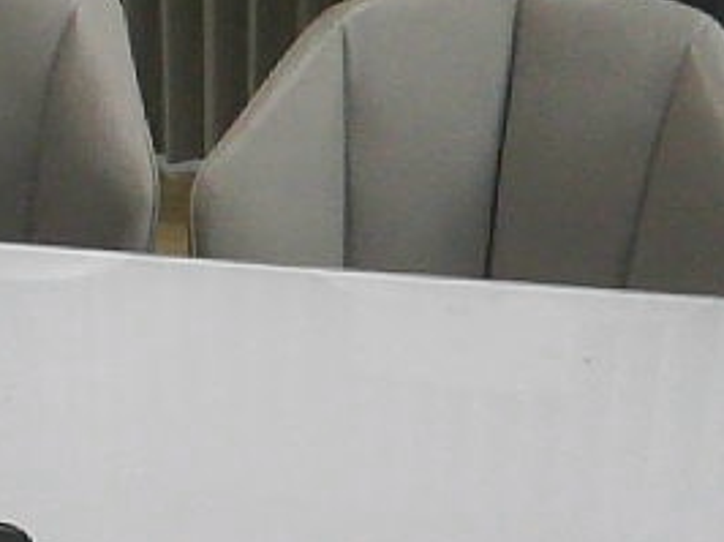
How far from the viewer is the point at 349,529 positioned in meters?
0.56

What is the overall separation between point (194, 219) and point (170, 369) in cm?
42.5

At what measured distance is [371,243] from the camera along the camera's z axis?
1.20 meters

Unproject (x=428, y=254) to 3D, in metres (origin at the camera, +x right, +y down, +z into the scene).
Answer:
(0.059, -0.014, 1.211)

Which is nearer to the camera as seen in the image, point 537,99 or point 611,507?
point 611,507

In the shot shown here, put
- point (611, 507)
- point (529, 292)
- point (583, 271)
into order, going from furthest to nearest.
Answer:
point (583, 271)
point (529, 292)
point (611, 507)

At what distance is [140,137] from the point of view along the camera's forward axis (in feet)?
3.79

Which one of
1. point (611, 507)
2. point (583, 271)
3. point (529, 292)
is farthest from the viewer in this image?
point (583, 271)

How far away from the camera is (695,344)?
0.81 meters

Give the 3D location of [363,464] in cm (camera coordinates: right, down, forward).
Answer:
(0.1, 9.1, 62.6)

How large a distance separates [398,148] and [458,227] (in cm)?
8.9

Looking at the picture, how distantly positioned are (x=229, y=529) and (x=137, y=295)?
1.043ft

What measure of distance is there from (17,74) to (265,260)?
29.5 cm

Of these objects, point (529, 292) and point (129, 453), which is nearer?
point (129, 453)

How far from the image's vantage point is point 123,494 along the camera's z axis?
58.2 centimetres

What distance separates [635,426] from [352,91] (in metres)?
0.59

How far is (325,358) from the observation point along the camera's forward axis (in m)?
0.76

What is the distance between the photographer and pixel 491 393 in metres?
0.72

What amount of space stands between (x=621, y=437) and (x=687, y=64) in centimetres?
55.4

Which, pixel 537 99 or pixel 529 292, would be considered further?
pixel 537 99

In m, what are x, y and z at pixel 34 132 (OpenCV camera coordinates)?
(-0.298, -0.126, 1.213)

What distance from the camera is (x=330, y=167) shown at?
1.19 m

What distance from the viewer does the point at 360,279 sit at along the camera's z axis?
897mm
